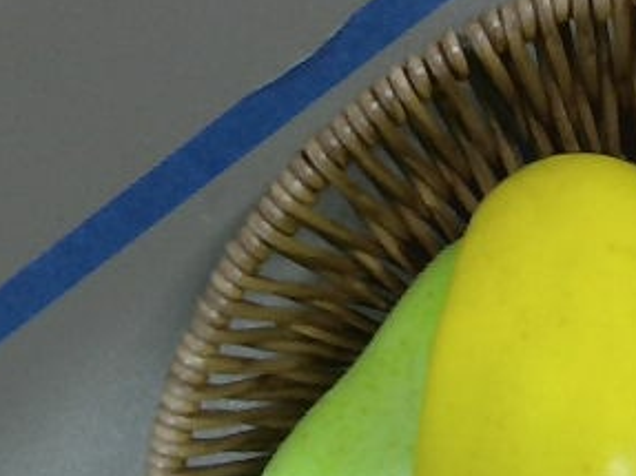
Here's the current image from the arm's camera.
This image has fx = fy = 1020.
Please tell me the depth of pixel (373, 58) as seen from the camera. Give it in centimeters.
22.1 cm
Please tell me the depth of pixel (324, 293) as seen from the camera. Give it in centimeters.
20.2 cm
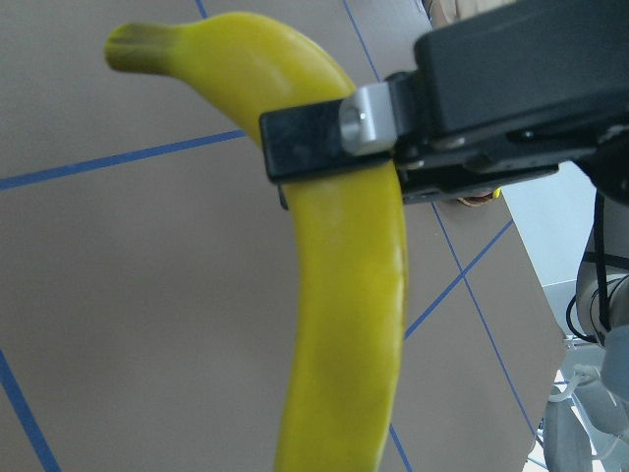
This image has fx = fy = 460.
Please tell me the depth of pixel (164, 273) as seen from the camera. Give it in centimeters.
49.2 cm
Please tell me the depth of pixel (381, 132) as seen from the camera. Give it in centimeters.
14.7 cm
